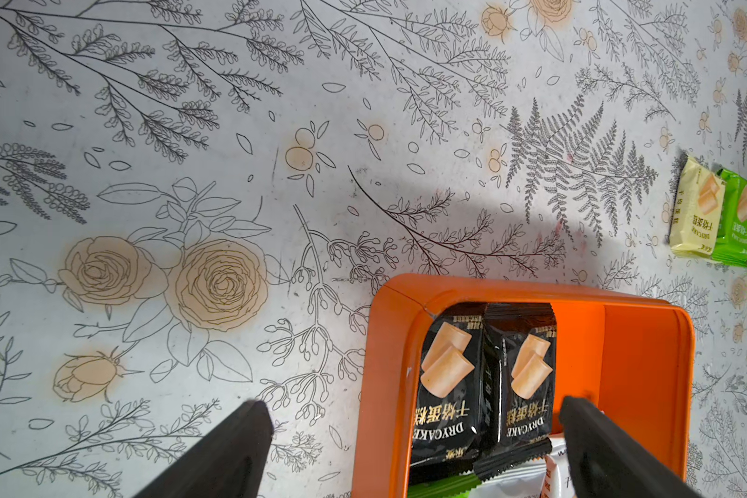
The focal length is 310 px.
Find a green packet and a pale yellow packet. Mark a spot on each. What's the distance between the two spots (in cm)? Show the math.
Green packet: pixel (731, 252), depth ≈ 28.4 cm
Pale yellow packet: pixel (694, 221), depth ≈ 26.2 cm
Offset in the image plane ≈ 6.0 cm
Depth offset = 28.4 - 26.2 = 2.2 cm
Distance = sqrt(offset in the image plane^2 + depth offset^2) = sqrt(6.0^2 + 2.2^2) = 6.4 cm
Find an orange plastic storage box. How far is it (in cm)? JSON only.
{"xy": [625, 342], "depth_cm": 22.3}
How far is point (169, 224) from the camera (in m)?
0.135
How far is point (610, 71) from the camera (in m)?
0.239
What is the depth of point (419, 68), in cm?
17.8
